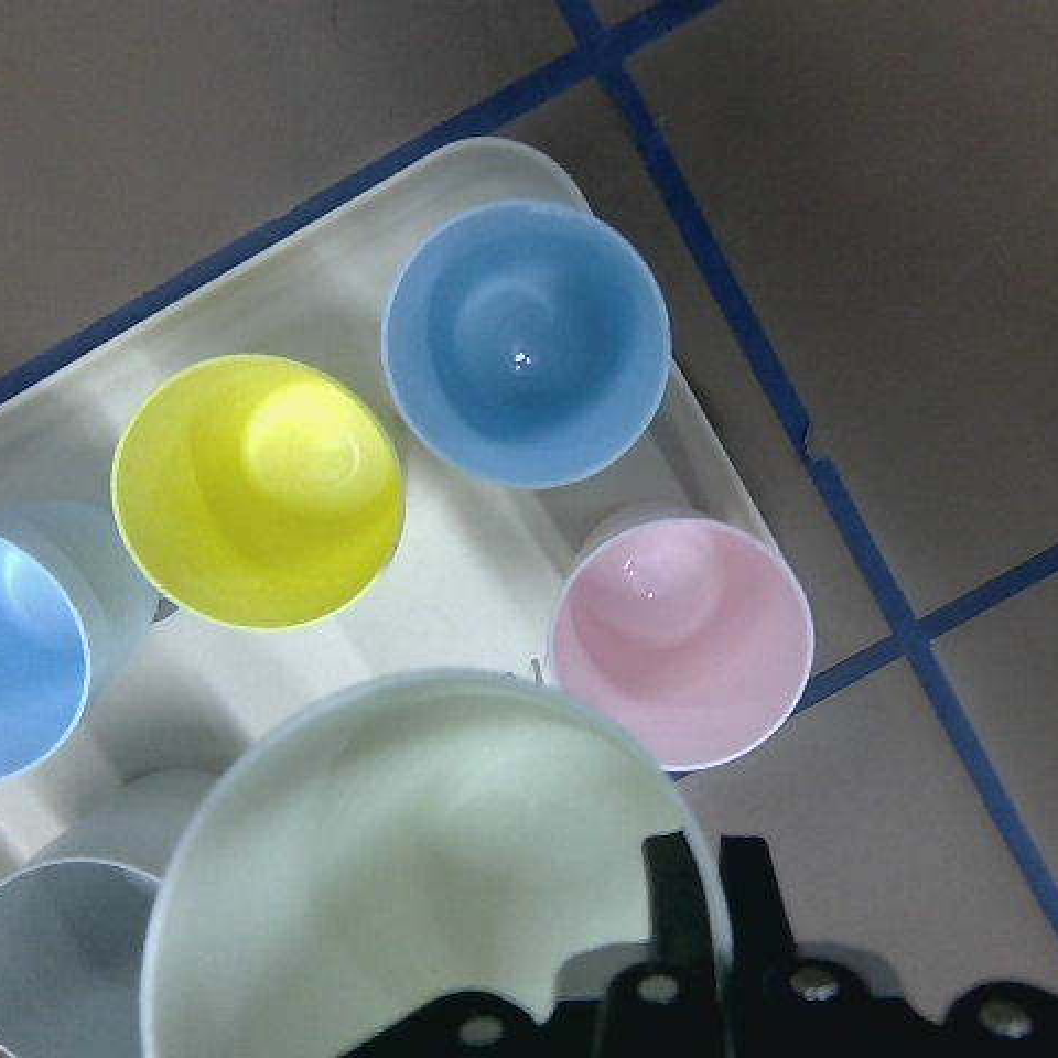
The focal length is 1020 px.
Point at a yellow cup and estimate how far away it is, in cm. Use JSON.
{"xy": [258, 492], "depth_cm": 34.9}
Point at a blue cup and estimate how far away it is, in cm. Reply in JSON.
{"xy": [523, 340], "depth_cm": 35.0}
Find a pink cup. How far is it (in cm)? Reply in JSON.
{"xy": [682, 640], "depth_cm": 36.3}
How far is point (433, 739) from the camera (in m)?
0.196
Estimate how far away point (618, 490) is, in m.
0.362
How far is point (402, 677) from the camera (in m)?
0.159
